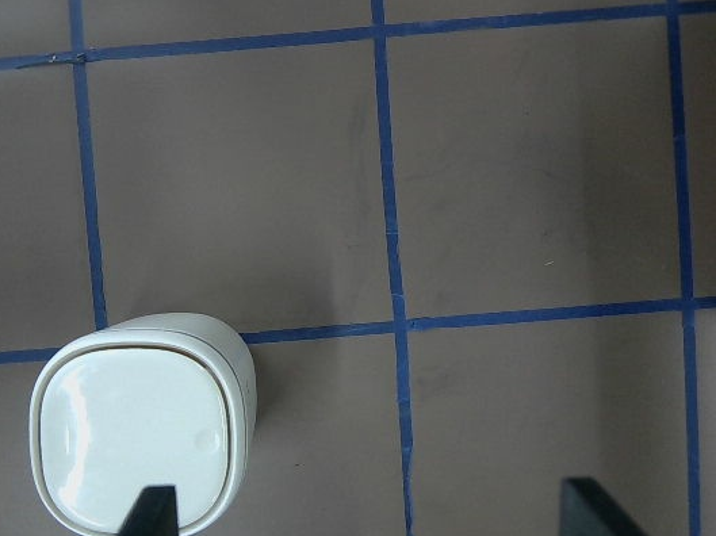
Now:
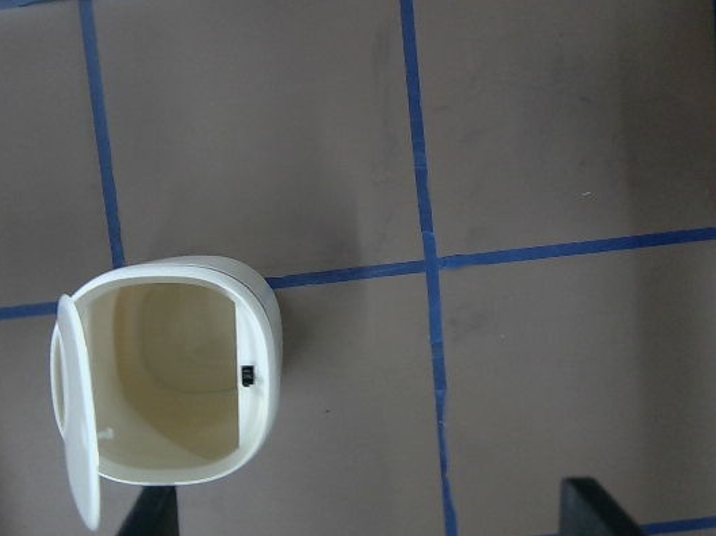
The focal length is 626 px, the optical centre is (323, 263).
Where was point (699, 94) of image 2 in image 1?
[657, 172]
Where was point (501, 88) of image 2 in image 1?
[470, 161]
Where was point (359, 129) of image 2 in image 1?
[335, 195]
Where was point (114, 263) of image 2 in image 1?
[96, 314]
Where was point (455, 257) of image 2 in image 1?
[423, 320]
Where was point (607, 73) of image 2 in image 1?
[570, 151]
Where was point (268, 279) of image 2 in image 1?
[244, 335]
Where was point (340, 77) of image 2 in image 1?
[318, 146]
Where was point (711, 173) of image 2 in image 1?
[668, 248]
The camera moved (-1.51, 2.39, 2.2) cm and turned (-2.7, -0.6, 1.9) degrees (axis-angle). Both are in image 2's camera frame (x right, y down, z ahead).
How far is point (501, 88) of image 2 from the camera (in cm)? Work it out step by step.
Same point in image 1: (470, 161)
Lens distortion: small
With the camera's turn undone = (470, 161) rotated by (2.7, 0.6, -1.9) degrees = (474, 125)
Shift in y = 125 - 88 = 37 px
Pixels from centre = 125 - 263 = -138 px
Depth = (focal length * move down - pixels from centre * move ahead) / shift = (626 * 2.39 - (-138) * 2.2) / 37 = (1496.14 - (-303.6)) / 37 = 1799.74 / 37 = 48.6 cm
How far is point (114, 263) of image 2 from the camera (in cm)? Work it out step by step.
Same point in image 1: (96, 314)
Lens distortion: small
With the camera's turn undone = (96, 314) rotated by (2.7, 0.6, -1.9) degrees = (105, 292)
Shift in y = 292 - 263 = 29 px
Pixels from centre = 292 - 263 = 29 px
Depth = (focal length * move down - pixels from centre * move ahead) / shift = (626 * 2.39 - 29 * 2.2) / 29 = (1496.14 - 63.8) / 29 = 1432.34 / 29 = 49.4 cm
